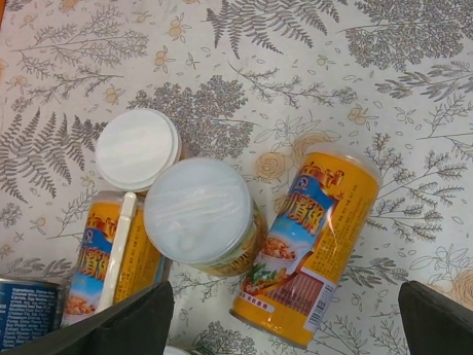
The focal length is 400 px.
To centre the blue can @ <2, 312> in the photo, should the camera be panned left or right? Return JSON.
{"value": "left"}
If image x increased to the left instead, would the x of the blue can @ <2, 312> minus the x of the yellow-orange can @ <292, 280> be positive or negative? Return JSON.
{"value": "positive"}
